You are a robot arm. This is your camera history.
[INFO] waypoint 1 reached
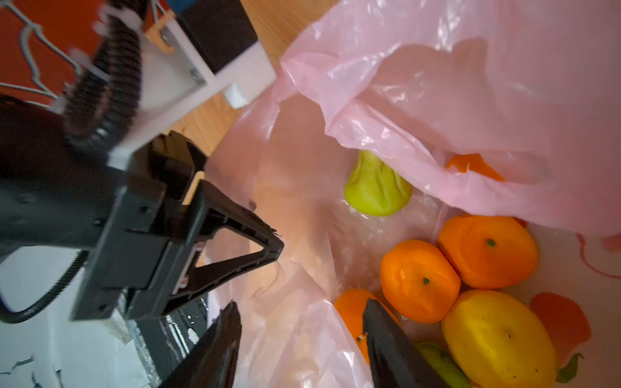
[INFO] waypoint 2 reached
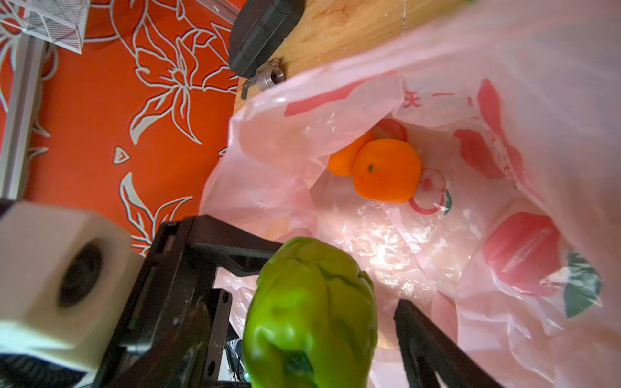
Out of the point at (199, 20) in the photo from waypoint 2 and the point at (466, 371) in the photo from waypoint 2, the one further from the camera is the point at (199, 20) in the photo from waypoint 2.
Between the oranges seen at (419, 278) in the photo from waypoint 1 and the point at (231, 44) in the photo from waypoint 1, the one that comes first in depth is the point at (231, 44) in the photo from waypoint 1.
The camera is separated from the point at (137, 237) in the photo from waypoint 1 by 10.5cm.
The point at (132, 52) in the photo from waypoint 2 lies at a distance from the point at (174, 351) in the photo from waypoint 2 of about 76.4cm.
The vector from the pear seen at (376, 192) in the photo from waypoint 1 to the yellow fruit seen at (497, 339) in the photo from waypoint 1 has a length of 13.7cm.
